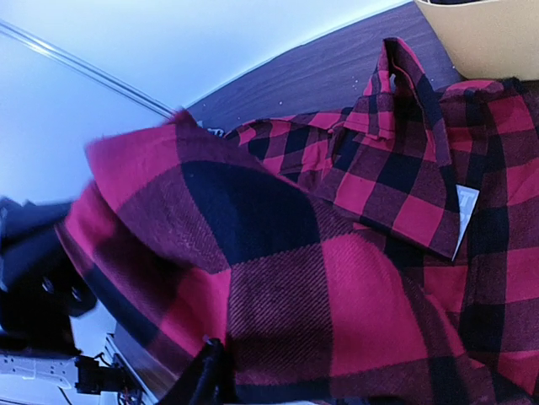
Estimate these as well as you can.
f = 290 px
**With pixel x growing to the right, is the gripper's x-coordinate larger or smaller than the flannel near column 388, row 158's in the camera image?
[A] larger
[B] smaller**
B

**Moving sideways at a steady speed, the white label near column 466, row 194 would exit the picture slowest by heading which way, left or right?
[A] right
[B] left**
B

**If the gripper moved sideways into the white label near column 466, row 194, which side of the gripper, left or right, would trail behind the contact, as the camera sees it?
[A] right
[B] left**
B

